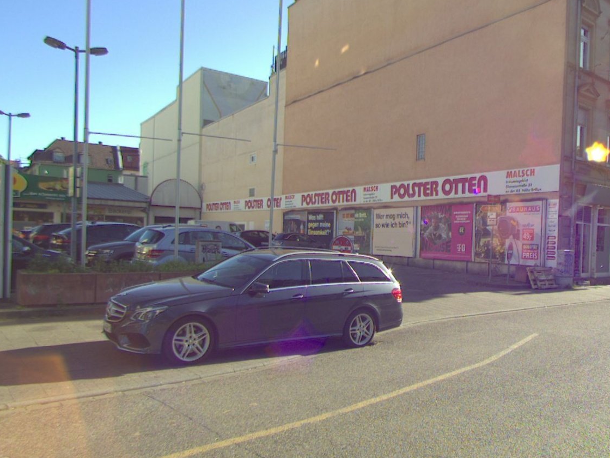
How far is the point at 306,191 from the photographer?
38.2 metres

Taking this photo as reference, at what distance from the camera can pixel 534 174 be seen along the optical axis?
21108 millimetres

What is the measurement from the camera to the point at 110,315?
7585 millimetres

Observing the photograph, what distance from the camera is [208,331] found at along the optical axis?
7458mm

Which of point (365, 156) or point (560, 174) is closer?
point (560, 174)

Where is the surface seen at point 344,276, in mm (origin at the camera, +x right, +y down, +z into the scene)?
(657, 737, 8752)

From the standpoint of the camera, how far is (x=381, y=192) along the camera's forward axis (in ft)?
99.5

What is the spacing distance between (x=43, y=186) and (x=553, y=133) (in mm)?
43068

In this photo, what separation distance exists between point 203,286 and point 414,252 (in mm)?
20995

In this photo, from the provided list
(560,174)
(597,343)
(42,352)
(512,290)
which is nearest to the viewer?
(42,352)

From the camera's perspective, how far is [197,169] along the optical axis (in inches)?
2359

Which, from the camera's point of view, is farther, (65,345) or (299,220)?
(299,220)

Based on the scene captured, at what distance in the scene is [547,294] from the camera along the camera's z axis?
16.7m

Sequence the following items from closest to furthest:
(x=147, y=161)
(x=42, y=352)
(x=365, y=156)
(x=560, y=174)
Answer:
(x=42, y=352) → (x=560, y=174) → (x=365, y=156) → (x=147, y=161)

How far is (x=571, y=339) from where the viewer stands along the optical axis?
8816 mm

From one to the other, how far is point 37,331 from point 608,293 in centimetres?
1703

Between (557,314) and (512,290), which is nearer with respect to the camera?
(557,314)

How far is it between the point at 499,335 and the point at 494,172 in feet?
49.3

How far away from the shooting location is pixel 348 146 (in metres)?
33.7

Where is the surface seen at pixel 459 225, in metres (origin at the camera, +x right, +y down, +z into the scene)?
(7.23, -0.16, 24.61)

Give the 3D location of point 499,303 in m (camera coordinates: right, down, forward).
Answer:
(5.28, 1.94, 14.11)

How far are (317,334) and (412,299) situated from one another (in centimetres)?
638

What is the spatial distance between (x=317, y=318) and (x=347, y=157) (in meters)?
26.0
